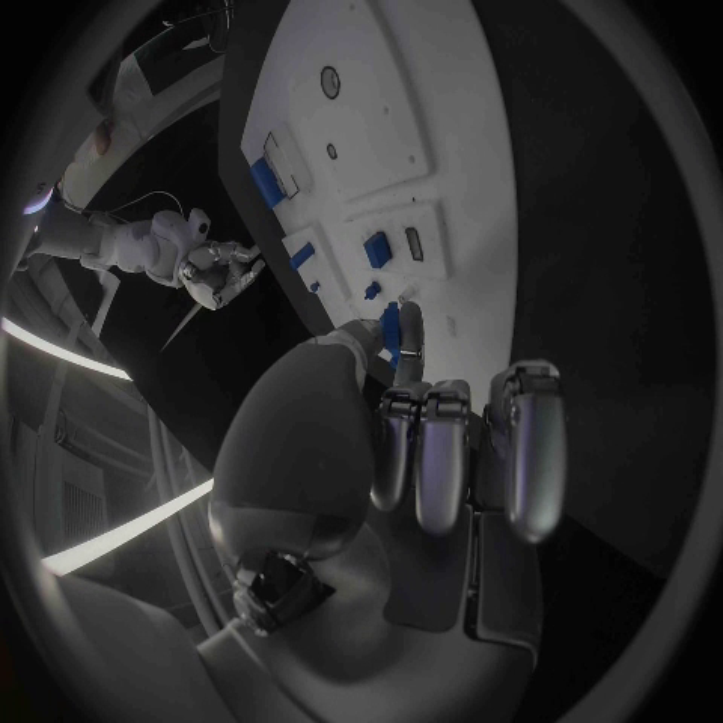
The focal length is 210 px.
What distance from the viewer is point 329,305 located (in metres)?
0.414

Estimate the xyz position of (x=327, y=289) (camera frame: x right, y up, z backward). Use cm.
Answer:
(-6.2, 10.0, -33.5)

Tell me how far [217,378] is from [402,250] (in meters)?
1.318

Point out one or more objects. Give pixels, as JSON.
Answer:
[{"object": "knob", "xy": [392, 323]}]

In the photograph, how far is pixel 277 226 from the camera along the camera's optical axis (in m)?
0.381

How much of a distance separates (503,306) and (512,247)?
4.0cm

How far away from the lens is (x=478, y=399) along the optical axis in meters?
0.222

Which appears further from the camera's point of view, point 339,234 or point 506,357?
point 339,234

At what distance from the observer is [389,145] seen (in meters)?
0.109

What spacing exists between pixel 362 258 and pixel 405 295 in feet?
0.208

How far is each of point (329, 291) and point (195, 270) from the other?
9.29 inches

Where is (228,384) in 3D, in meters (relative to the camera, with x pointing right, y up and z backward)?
(-0.841, -0.104, -1.103)

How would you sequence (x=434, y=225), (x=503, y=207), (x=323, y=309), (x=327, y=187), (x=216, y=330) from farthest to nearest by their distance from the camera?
1. (x=216, y=330)
2. (x=323, y=309)
3. (x=327, y=187)
4. (x=434, y=225)
5. (x=503, y=207)

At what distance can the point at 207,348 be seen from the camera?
104.5cm

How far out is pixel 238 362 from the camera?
1.122m

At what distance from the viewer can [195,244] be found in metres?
0.260

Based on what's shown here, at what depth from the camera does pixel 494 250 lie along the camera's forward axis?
113 millimetres

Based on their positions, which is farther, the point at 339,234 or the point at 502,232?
the point at 339,234
